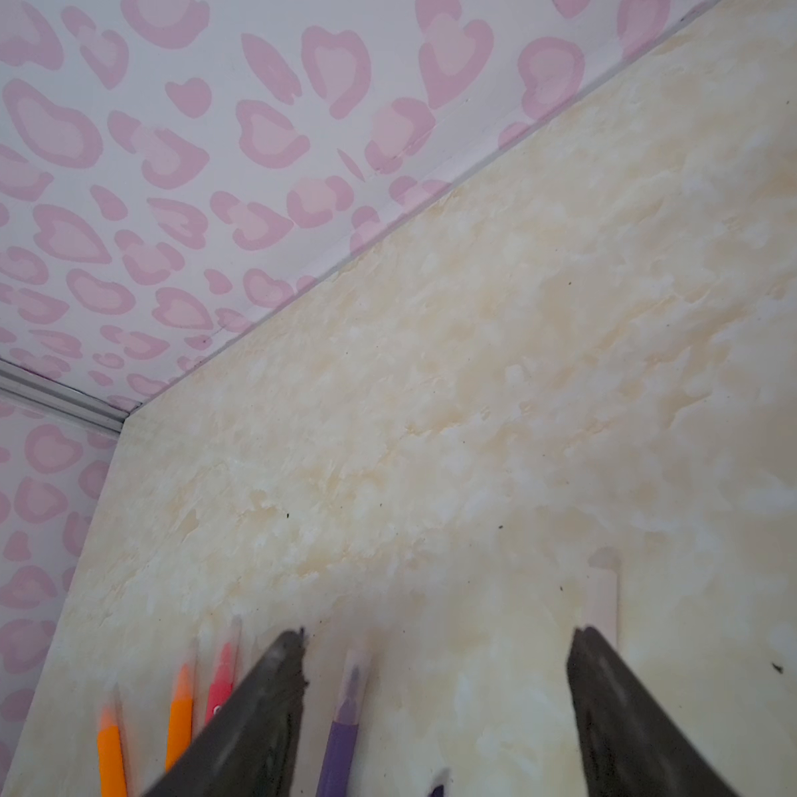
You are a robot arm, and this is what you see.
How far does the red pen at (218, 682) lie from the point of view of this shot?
About 0.331 meters
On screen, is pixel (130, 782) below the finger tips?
Yes
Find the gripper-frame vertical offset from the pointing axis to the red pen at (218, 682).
0.237 meters down
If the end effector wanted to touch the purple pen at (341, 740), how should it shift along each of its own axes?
0.051 meters to the left, 0.190 meters down, 0.085 meters forward
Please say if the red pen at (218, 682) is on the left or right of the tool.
Left
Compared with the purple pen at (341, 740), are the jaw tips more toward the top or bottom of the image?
Top
